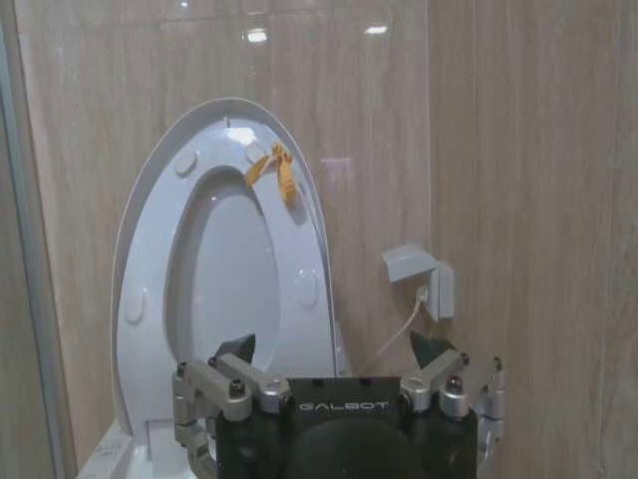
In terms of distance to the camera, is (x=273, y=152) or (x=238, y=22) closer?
(x=273, y=152)

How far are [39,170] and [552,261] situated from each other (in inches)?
45.96

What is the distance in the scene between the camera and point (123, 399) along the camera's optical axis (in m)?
0.556

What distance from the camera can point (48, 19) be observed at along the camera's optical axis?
2.741ft

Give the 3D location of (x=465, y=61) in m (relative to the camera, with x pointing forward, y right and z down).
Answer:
(0.674, 0.300, -0.288)

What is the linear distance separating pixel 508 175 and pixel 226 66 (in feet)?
2.294

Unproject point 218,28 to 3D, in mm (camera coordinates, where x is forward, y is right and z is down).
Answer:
(846, -271, -425)

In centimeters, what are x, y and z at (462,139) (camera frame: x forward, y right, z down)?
(70.3, 30.6, -17.2)

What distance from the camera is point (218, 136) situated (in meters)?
0.608

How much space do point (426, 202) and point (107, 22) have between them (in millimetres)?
922

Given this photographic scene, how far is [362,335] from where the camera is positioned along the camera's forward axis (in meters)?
0.921

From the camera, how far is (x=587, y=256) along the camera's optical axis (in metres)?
0.392

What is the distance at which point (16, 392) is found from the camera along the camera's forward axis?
32.81 inches

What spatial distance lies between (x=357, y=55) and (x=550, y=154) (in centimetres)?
55.6

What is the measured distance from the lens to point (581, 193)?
1.307 ft

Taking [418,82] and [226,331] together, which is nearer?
[226,331]

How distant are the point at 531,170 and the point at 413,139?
0.436 meters

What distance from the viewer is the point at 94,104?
85.2cm

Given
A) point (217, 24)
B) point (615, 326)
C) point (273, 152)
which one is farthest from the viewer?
point (217, 24)

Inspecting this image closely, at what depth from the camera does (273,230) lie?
56.4 centimetres

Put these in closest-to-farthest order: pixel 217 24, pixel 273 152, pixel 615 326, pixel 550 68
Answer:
pixel 615 326, pixel 550 68, pixel 273 152, pixel 217 24

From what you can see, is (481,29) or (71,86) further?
(71,86)

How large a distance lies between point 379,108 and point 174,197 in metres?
0.563
